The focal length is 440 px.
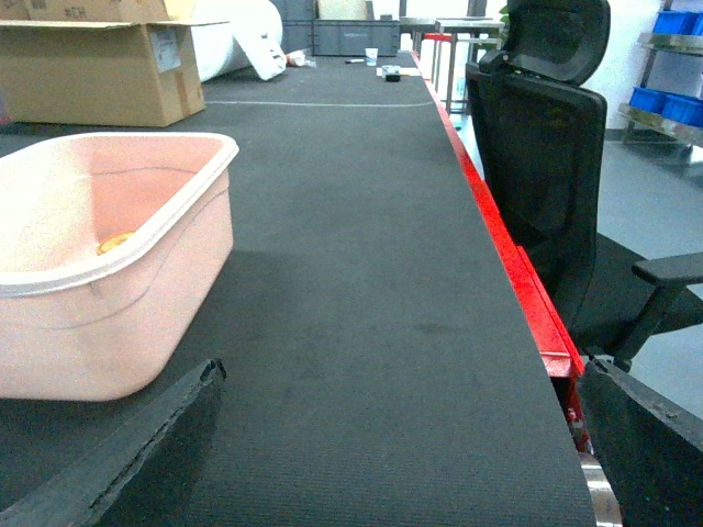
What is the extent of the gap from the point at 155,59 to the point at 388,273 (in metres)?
0.949

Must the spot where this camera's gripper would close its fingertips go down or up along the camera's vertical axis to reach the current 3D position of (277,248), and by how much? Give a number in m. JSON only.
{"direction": "up", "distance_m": 0.057}

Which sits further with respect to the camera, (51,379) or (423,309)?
(423,309)

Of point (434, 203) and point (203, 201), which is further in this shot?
point (434, 203)

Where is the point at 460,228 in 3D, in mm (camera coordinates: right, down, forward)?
(154, -67, 658)

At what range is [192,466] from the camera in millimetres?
89

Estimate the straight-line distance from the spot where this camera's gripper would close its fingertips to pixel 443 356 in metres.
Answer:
0.327

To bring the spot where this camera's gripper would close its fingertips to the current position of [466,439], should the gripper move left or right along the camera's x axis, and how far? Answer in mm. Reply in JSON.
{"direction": "right", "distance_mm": 75}

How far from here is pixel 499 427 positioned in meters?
0.348

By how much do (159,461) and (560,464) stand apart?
1.067 feet

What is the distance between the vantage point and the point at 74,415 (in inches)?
14.03

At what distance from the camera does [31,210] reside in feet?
1.566

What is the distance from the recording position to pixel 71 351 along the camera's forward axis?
1.018 ft

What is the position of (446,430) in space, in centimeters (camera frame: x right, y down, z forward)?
(7.0, 12.5, 34.6)

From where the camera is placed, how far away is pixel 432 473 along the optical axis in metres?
0.317

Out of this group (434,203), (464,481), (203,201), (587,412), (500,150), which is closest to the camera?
(587,412)

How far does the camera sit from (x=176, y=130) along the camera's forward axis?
1.154 metres

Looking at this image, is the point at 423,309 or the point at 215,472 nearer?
the point at 215,472

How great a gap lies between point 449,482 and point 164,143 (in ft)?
1.579

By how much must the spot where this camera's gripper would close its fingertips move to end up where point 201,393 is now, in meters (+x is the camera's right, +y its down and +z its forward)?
(-0.041, 0.002, -0.010)

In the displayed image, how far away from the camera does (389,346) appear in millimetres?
428

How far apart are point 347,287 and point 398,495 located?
0.258m

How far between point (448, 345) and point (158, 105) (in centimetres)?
106.0

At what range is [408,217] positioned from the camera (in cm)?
69.5

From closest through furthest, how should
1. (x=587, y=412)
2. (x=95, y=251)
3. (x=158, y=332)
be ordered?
1. (x=587, y=412)
2. (x=158, y=332)
3. (x=95, y=251)

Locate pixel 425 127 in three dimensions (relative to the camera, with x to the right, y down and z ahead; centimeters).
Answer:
(18.1, -39.0, 117.1)

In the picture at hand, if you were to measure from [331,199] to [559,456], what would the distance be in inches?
21.37
